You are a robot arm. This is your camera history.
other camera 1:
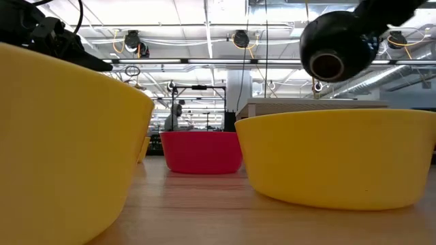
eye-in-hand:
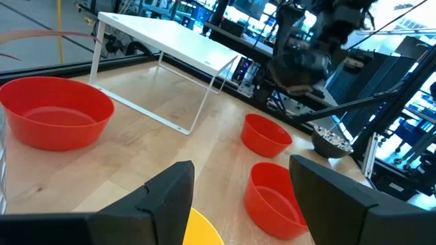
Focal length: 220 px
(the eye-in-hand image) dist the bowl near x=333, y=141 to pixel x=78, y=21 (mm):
3775
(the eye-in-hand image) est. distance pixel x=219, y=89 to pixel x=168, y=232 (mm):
694
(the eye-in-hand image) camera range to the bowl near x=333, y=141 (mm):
620
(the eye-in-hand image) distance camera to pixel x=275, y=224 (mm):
283
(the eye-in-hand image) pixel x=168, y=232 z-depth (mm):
70
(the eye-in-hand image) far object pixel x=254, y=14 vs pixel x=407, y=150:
pixel x=407, y=150
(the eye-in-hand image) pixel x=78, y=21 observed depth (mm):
3144
